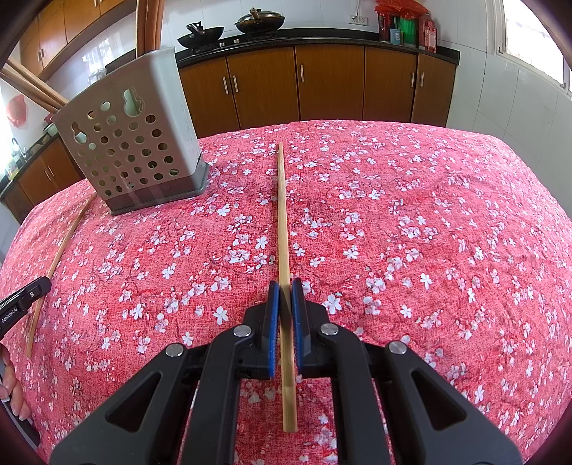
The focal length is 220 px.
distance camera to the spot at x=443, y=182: 19 centimeters.
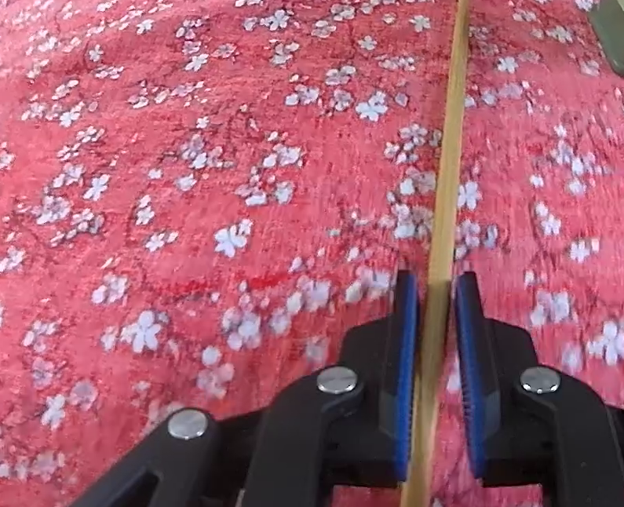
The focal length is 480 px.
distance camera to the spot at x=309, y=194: 15 centimeters.
